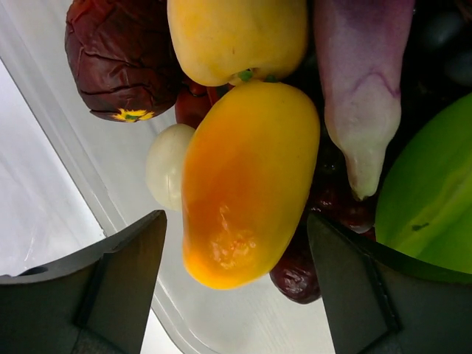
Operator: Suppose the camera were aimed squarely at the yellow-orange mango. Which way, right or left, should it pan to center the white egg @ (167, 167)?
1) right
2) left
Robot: 2) left
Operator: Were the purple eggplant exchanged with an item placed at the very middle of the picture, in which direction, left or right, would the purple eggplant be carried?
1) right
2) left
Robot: 2) left
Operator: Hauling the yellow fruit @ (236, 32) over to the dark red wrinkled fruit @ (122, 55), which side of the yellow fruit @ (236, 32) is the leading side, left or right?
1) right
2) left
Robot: 2) left
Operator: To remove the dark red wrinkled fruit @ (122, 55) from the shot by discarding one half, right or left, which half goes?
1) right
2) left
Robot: 2) left
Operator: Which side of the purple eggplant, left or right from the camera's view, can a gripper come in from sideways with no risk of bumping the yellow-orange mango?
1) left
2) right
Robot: 2) right
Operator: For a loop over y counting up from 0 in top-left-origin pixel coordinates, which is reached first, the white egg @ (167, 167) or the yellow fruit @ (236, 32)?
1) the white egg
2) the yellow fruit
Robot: 2) the yellow fruit
